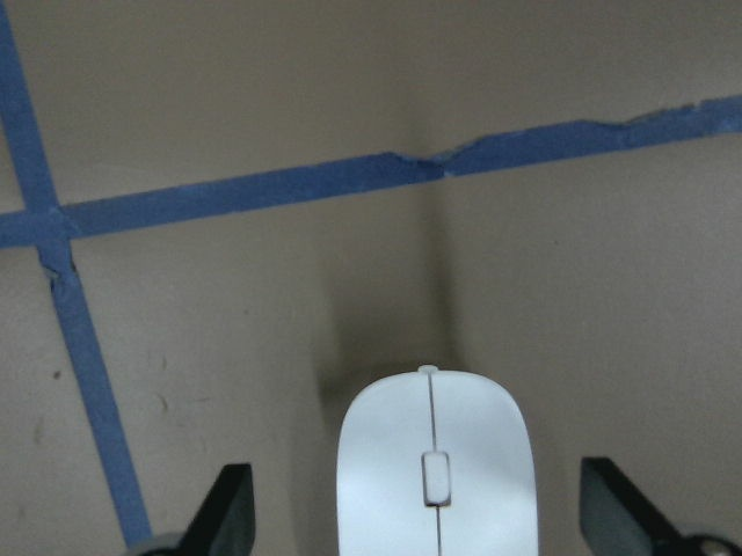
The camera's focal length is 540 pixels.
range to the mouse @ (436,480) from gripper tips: 1.1 centimeters.
